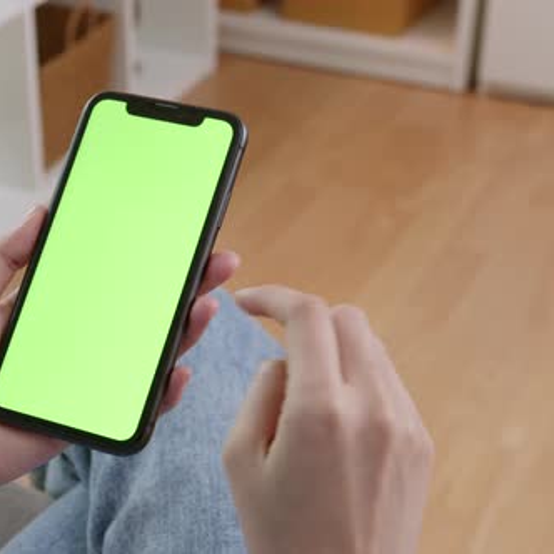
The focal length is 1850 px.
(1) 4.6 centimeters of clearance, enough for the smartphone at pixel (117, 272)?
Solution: nope
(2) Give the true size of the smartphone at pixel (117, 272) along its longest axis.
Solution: 142 millimeters
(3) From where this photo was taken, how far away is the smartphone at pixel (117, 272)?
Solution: 747 millimeters
